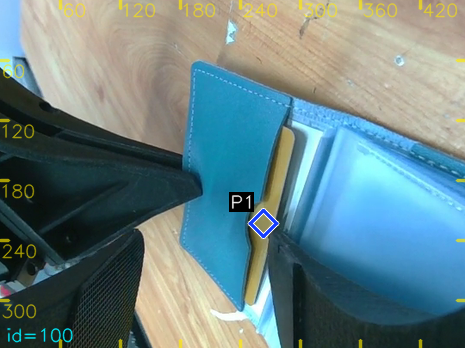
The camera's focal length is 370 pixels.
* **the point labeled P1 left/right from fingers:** 2.3 cm right
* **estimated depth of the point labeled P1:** 14.9 cm
